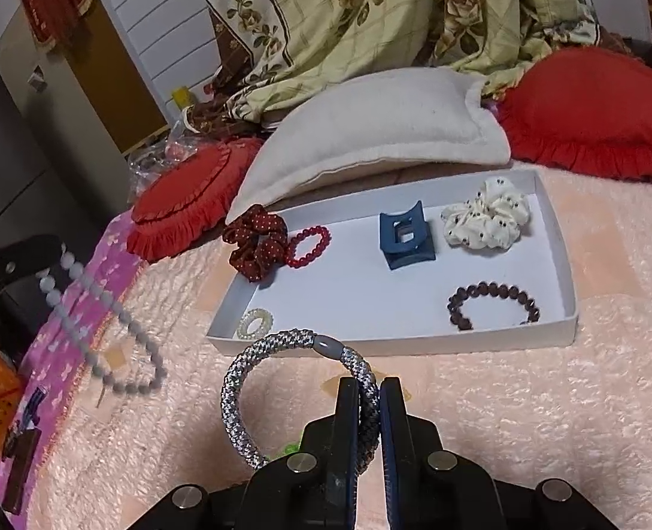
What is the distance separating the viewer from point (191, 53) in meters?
1.12

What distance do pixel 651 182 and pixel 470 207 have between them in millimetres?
238

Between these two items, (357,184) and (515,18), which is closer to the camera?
(357,184)

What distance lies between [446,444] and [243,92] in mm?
1031

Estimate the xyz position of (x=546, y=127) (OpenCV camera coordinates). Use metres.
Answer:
(0.286, -0.190, 0.404)

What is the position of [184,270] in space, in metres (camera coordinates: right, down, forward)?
(-0.227, 0.007, 0.563)

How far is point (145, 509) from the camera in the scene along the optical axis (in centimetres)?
26.4

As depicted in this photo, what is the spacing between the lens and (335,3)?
800 millimetres

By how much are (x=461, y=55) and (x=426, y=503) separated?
1042 mm

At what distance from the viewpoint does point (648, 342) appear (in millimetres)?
191

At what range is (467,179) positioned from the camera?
38.4cm

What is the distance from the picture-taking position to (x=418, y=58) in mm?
842

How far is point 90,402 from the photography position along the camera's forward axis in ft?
1.38

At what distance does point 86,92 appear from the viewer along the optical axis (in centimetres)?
125.2

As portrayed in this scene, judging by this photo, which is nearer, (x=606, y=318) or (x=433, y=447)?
(x=433, y=447)

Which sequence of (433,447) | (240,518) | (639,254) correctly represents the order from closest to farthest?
(240,518)
(433,447)
(639,254)

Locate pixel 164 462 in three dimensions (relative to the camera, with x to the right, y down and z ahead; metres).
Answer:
(-0.163, 0.187, 0.299)

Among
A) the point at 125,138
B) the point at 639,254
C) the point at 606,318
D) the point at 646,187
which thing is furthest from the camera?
the point at 125,138

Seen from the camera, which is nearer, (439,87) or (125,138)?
(439,87)

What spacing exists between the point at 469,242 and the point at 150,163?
1013mm

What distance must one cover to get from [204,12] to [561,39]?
1110mm

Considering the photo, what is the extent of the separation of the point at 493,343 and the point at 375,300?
0.13 meters

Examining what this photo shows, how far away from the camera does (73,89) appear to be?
1284mm
